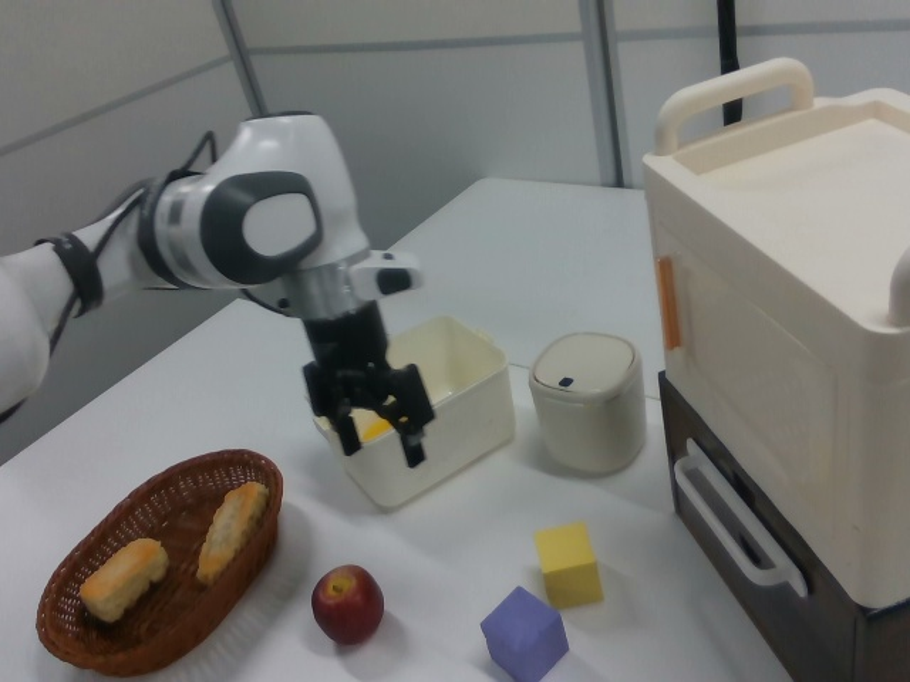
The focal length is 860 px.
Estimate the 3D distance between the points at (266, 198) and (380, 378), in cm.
21.0
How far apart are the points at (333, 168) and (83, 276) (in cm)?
22.5
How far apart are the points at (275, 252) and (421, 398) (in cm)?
20.4
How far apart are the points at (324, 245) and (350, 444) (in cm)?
23.7
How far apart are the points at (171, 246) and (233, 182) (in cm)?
7.6
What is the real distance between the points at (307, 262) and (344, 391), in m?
0.148
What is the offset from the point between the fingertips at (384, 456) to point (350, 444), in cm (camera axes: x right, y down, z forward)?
-3.7, -1.0, 2.3
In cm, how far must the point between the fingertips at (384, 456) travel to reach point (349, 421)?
5.5
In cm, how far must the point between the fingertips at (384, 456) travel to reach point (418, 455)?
5.8
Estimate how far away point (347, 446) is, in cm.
89.5
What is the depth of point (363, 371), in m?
0.819
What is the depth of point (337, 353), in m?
0.797
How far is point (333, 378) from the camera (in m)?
0.854
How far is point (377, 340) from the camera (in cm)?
81.0
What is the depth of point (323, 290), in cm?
76.9
